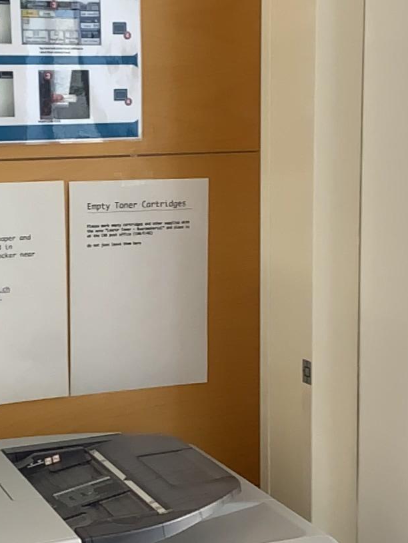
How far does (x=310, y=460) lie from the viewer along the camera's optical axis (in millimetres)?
1395

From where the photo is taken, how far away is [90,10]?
4.57 feet

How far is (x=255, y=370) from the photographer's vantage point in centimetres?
146

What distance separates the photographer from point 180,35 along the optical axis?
1.46 metres

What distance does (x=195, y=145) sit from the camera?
58.8 inches

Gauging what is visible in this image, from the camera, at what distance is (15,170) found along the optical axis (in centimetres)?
138

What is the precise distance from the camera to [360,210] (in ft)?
4.39

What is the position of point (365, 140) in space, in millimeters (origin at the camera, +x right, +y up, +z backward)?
(196, 160, -1315)

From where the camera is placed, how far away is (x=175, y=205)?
4.88ft

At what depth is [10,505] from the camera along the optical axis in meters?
1.06

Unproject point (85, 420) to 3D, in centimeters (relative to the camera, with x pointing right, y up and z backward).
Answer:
(-16, -21, -147)
